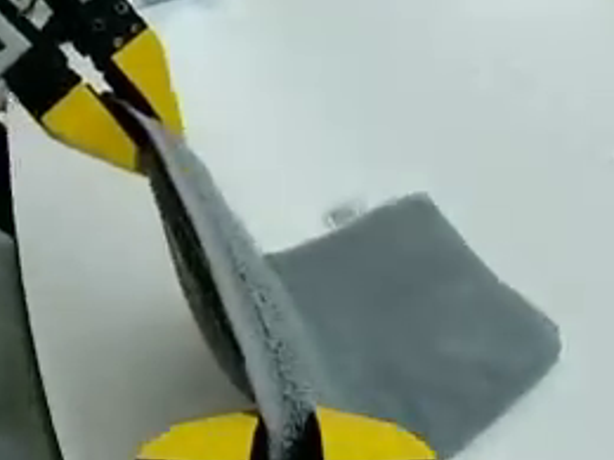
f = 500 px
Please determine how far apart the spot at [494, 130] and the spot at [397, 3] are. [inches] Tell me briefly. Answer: The 3D distance between the spot at [494, 130] and the spot at [397, 3] comes to 12.4 in.
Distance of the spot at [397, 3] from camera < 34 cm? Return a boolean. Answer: false
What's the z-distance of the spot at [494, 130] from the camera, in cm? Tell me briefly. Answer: From the viewpoint of this photo, the spot at [494, 130] is 49.3 cm away.
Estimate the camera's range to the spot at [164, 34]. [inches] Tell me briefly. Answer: Relative to the camera, the spot at [164, 34] sits at a depth of 25.0 in.
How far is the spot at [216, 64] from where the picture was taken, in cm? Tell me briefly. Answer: The camera sees the spot at [216, 64] at a depth of 57.4 cm.
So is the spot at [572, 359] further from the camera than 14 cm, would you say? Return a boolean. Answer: true
